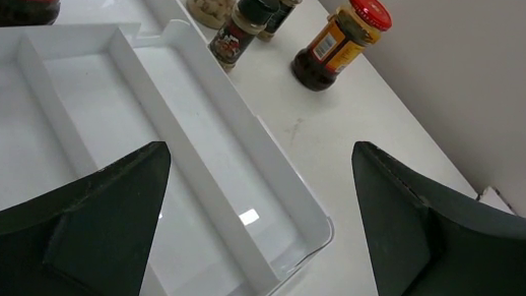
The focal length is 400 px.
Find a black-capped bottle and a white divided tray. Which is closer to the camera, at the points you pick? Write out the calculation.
Black-capped bottle: at (249, 18), depth ≈ 41.0 cm
White divided tray: at (54, 101), depth ≈ 29.1 cm
Depths: 29.1 < 41.0
Closer: white divided tray
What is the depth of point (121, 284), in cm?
10.4
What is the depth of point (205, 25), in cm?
49.9
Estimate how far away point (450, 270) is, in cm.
7.0
